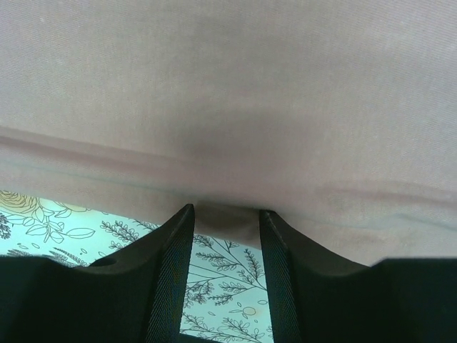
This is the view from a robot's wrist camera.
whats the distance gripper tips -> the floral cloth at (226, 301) Roughly 0.081 meters
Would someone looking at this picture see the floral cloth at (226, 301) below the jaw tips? Yes
